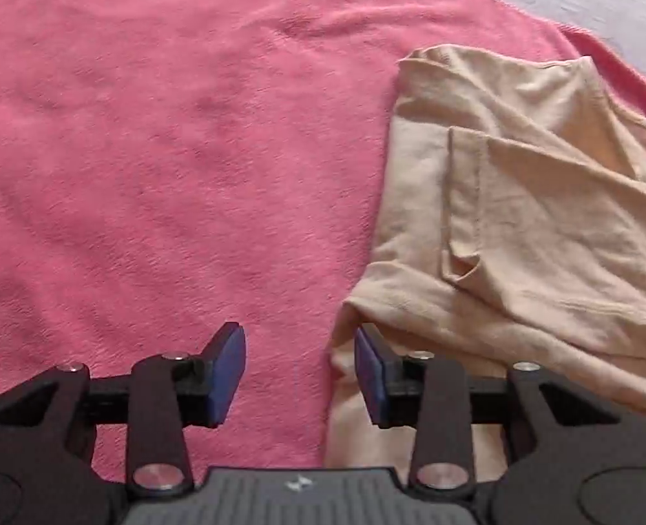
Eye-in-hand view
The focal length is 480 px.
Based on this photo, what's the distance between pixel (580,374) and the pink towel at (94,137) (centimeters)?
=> 26.4
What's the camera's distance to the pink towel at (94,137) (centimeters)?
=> 23.0
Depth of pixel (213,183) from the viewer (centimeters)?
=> 22.4
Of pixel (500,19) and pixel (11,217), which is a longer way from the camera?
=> pixel (500,19)
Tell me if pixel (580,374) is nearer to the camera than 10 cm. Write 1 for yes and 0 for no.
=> 0
